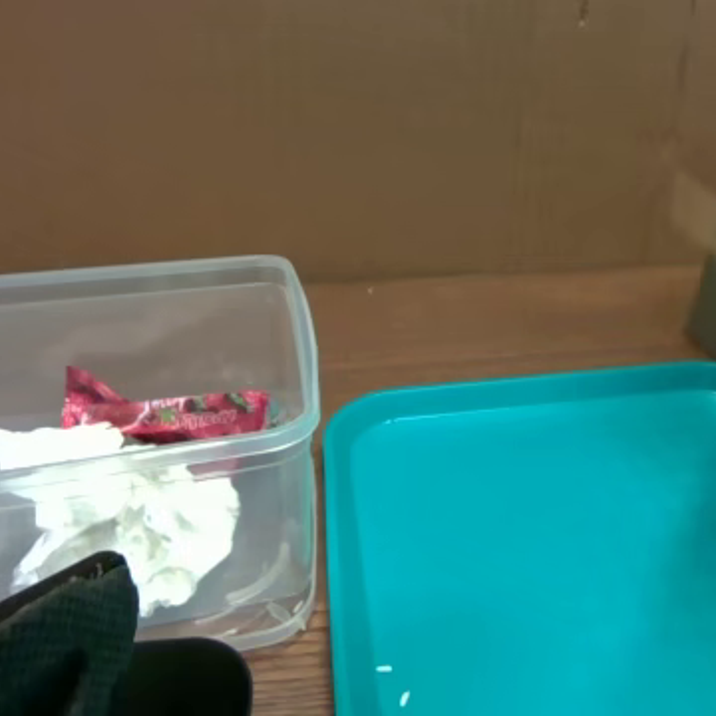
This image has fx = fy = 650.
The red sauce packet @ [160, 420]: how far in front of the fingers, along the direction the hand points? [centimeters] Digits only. 22.2
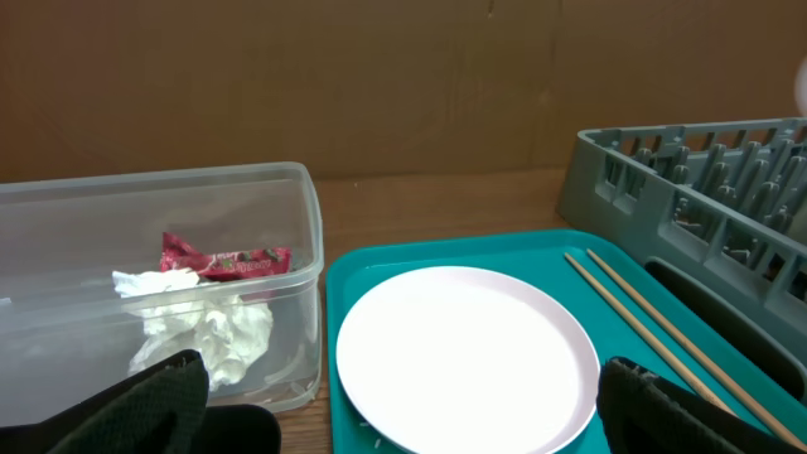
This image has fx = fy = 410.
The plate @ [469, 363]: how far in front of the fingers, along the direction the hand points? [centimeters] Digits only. 15.7
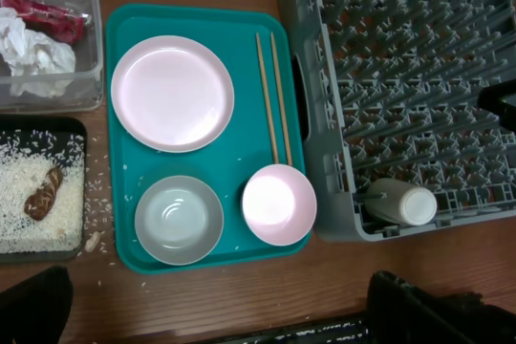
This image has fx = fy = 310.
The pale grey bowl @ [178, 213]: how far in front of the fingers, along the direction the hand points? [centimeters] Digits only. 31.1
